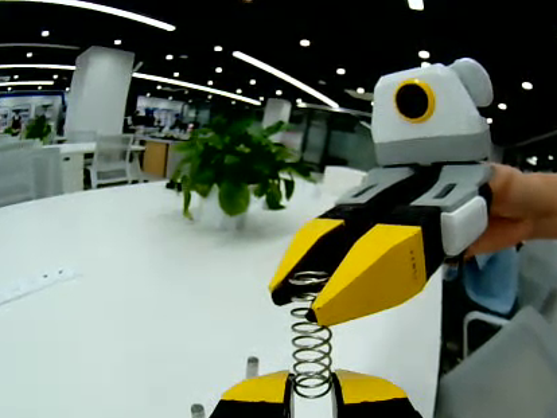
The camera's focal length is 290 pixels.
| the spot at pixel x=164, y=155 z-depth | 446 cm |
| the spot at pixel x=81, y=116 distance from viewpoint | 420 cm |
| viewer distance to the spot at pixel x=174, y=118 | 604 cm |
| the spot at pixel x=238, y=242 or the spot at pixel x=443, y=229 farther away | the spot at pixel x=238, y=242 |
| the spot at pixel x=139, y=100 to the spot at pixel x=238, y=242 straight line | 626 cm |
